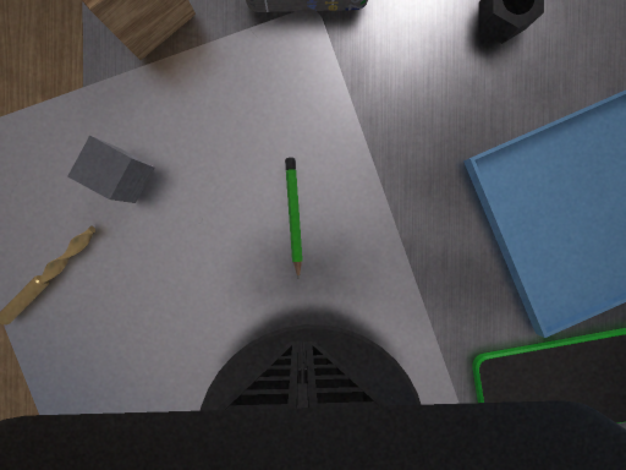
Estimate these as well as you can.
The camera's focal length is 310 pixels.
Question: Depth-wise, the phone seen at (559, 372) or the block seen at (110, 171): which comes first? Use a full sentence.
Answer: Between the block seen at (110, 171) and the phone seen at (559, 372), the nearer to the camera turns out to be the block.

Question: Depth-wise, pixel (9, 109) or the pencil seen at (294, 213): which comes first? Use a full sentence.
Answer: Between the pencil seen at (294, 213) and pixel (9, 109), the nearer to the camera turns out to be the pencil seen at (294, 213).

Question: Depth-wise, pixel (5, 372) or pixel (148, 102): which comes first? Use a full sentence.
Answer: Between pixel (148, 102) and pixel (5, 372), the nearer to the camera turns out to be pixel (148, 102).

Question: Would you say pixel (66, 348) sits under 60 cm away from the camera? (Y/N)
Answer: Y

